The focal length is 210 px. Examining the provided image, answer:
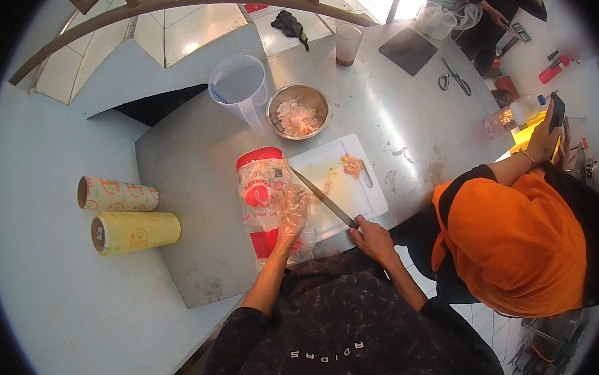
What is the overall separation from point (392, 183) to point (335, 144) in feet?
0.676

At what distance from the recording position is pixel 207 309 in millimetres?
711

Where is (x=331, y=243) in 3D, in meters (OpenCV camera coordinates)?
(0.089, 0.157, 0.573)

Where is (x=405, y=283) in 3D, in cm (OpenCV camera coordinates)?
(23.0, 20.8, 38.3)

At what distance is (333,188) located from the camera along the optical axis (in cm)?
57.4

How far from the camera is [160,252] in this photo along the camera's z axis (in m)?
0.615

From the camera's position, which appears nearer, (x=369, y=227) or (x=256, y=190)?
(x=369, y=227)

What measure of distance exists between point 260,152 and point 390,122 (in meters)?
0.411

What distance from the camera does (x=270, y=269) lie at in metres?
0.402

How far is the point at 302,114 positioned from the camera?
57.8 cm

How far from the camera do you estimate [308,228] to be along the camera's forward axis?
480 millimetres

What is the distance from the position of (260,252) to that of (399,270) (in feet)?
1.235

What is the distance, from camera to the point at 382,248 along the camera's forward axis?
44.1 centimetres

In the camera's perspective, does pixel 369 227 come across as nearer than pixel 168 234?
Yes

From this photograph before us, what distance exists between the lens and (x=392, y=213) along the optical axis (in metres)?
0.569

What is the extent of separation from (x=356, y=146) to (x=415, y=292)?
42.5cm

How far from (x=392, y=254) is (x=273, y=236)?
0.312 meters

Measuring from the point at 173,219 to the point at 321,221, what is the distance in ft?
1.538

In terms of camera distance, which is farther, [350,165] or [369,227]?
[350,165]

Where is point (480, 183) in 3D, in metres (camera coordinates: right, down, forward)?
(0.302, -0.010, 0.254)

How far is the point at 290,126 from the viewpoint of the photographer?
58.9 centimetres
